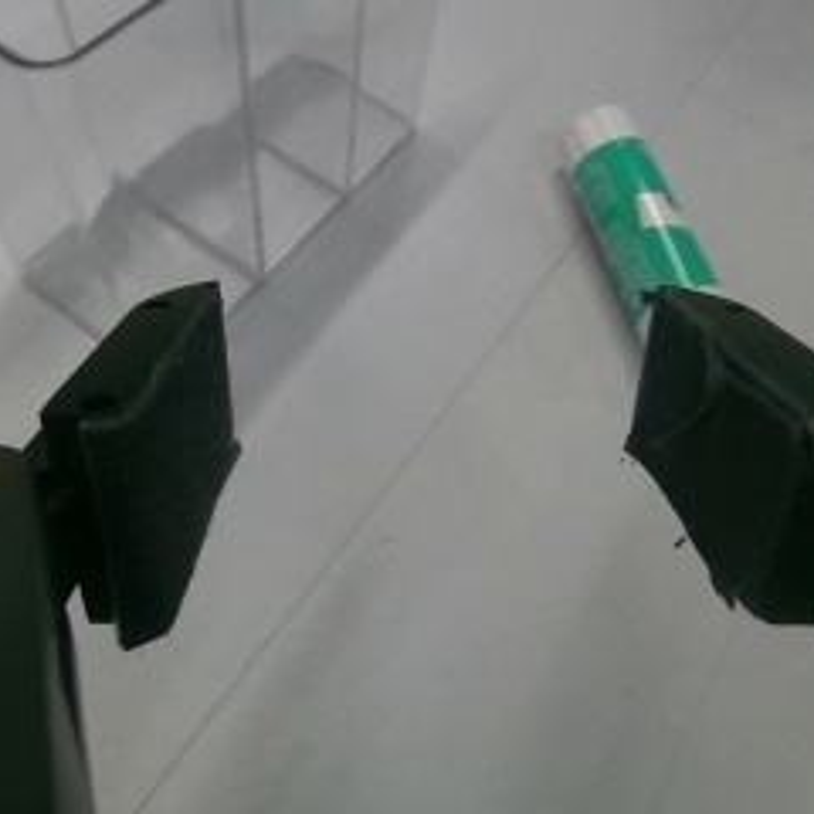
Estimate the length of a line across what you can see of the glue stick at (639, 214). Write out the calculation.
Real size ~ 2.3 cm
Edge pixels: (596, 234), (673, 199)
Apparent size = sqrt((673 - 596)**2 + (234 - 199)**2) = 85 px
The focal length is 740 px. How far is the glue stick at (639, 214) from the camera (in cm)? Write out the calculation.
Distance from the camera = focal length * real size / apparent size = 740 * 2.3 / 85 = 20.0 cm
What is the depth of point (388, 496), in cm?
19.2
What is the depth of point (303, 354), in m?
0.208
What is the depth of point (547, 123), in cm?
25.8
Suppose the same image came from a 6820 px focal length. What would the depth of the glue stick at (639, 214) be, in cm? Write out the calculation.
Distance from the camera = focal length * real size / apparent size = 6820 * 2.3 / 85 = 184.5 cm
